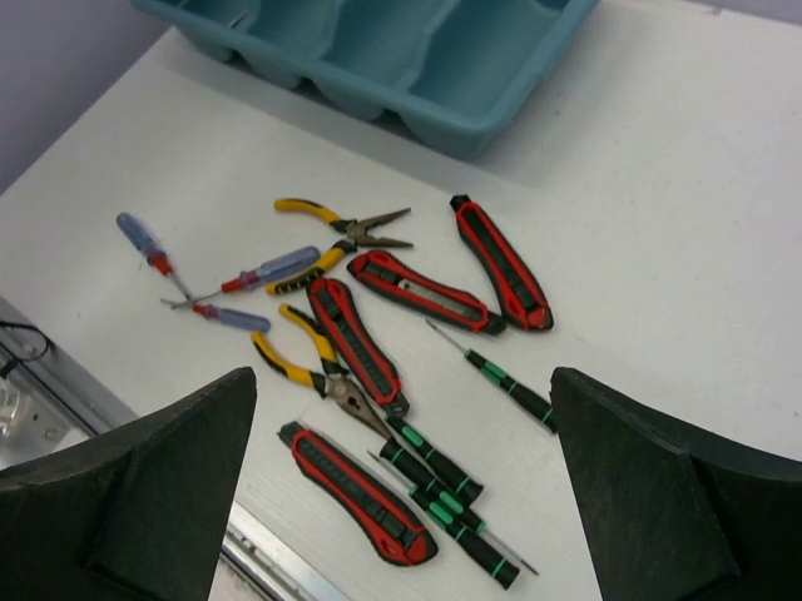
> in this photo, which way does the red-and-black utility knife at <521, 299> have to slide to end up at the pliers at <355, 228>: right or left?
left
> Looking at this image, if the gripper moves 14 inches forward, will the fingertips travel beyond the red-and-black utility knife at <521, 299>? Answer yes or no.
yes
